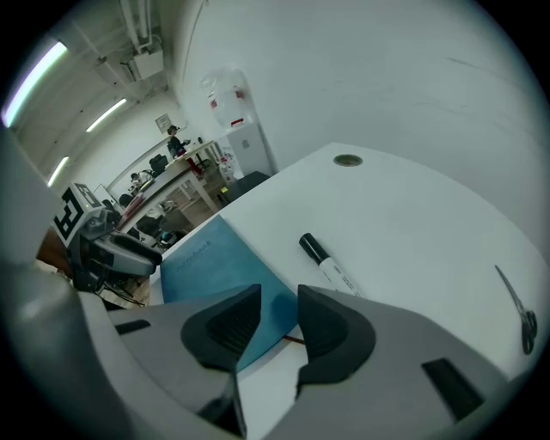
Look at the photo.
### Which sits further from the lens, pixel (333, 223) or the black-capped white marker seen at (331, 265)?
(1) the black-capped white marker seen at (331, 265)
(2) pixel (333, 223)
2

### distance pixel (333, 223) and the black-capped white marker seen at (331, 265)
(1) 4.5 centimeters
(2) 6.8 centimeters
2

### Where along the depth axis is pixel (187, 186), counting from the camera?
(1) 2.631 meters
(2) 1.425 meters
1

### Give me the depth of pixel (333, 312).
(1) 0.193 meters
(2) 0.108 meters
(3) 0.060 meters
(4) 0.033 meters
3

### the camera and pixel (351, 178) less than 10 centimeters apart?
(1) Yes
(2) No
2

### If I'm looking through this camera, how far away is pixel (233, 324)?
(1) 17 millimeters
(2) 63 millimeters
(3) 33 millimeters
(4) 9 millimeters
2

